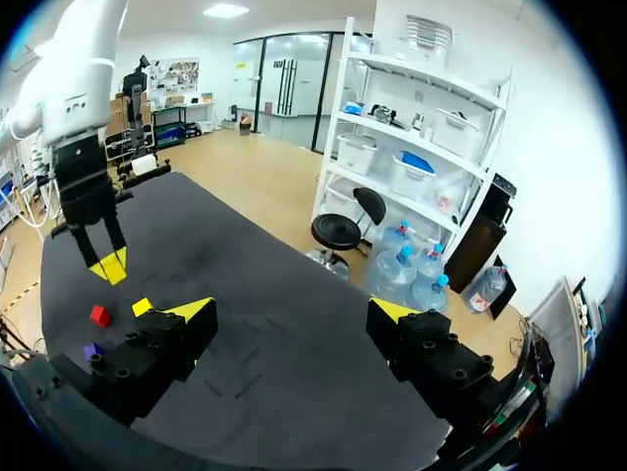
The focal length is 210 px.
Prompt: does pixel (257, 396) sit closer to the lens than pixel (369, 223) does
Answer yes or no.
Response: yes

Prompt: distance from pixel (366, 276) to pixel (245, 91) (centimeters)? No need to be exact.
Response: 426

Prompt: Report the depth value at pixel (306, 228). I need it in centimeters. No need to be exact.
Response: 182

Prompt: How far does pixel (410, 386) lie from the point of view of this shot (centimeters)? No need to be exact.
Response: 28

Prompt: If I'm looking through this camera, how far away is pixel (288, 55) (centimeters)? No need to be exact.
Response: 258

